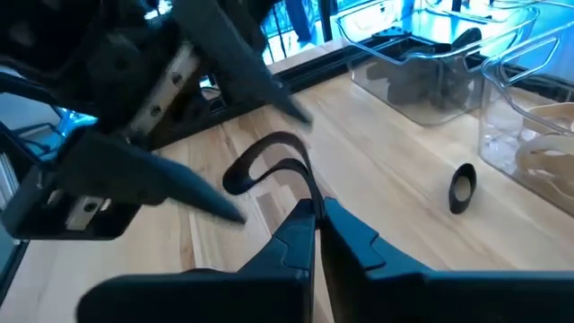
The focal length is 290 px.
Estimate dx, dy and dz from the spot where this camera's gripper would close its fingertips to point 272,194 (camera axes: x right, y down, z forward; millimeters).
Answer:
(-36, 23, 261)

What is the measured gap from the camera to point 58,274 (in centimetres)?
34.9

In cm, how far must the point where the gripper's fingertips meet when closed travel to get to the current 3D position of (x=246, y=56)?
7.1

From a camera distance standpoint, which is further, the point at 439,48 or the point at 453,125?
the point at 439,48

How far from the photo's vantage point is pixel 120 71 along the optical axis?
137 mm

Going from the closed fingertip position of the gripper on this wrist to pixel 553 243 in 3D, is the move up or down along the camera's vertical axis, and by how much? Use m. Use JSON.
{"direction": "down", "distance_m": 0.052}

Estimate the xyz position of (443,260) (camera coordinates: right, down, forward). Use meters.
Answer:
(0.135, 0.089, 0.259)

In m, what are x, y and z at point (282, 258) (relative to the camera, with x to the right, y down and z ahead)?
(-0.002, 0.021, 0.062)

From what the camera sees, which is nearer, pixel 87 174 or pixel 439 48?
pixel 87 174

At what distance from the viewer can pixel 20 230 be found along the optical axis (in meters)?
0.127

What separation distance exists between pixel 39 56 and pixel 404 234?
296mm

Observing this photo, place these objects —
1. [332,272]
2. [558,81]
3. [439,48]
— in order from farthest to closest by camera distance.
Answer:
[439,48], [558,81], [332,272]

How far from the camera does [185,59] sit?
144mm

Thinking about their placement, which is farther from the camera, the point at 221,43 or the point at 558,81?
the point at 558,81

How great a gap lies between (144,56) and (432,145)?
340 mm

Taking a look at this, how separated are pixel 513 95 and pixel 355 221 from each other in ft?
1.460

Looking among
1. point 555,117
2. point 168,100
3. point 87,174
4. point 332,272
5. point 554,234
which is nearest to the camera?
point 332,272

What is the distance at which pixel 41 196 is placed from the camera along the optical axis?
127 millimetres

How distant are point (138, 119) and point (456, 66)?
0.344 meters

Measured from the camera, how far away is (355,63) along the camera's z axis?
503 mm

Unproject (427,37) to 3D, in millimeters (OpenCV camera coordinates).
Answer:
(262, -241, 562)

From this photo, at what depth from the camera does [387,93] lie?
1.475 ft

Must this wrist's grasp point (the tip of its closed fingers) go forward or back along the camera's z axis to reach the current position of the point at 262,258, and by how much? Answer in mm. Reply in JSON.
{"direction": "back", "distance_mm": 47}

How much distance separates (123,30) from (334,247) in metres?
0.135

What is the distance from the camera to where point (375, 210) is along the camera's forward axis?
1.036 feet

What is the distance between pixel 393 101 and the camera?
447mm

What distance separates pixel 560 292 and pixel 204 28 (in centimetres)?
13.5
